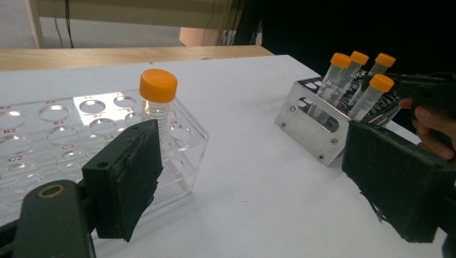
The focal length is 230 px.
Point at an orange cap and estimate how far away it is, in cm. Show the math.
Location: (158, 81)
Edge pixels: (140, 86), (176, 86)
Span in pixels = 176 - 140 = 36 px
Physical span ≈ 2.0 cm
Depth = focal length · physical span / span in pixels = 230 · 2.0 / 36 = 12.8 cm
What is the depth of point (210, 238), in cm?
19.6
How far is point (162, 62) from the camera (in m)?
0.406
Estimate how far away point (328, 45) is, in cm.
114.1
